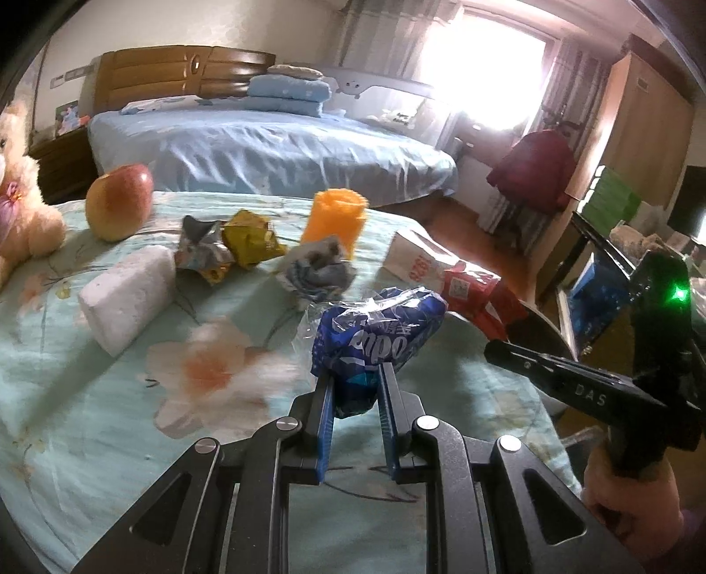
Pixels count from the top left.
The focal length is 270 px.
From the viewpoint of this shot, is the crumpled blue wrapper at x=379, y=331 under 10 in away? yes
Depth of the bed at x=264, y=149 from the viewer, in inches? roughly 18.5 in
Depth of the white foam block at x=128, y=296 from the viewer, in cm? roughly 13.2 cm
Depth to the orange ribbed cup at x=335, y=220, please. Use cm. roughly 23.0 cm
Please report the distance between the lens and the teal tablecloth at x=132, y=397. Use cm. roughly 12.2 cm
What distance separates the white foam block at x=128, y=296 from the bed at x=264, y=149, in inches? roughly 18.0 in
